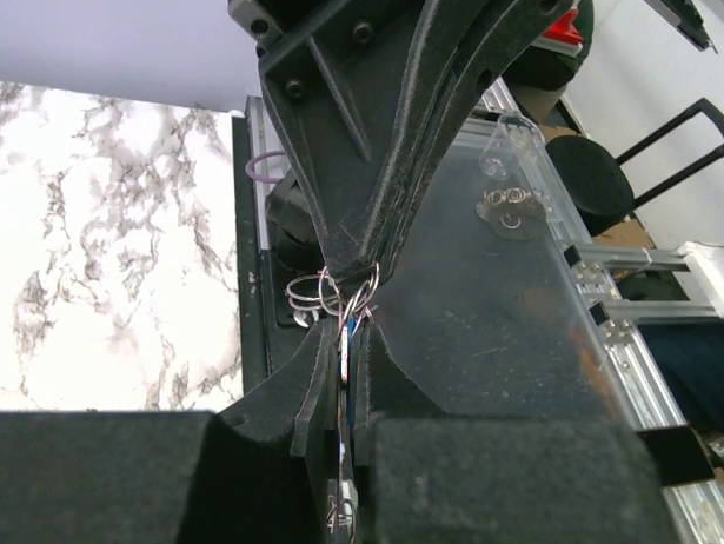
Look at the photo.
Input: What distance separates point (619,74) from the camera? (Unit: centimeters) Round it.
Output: Looks like 247 cm.
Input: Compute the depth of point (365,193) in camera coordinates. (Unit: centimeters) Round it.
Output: Somewhere near 14 cm.
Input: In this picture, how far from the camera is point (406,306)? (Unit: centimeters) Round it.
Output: Its depth is about 62 cm.
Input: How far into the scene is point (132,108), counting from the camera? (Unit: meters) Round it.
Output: It's roughly 0.66 m from the lens.
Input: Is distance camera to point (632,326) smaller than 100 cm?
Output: Yep
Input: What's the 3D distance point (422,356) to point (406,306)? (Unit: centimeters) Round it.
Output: My estimate is 7 cm.
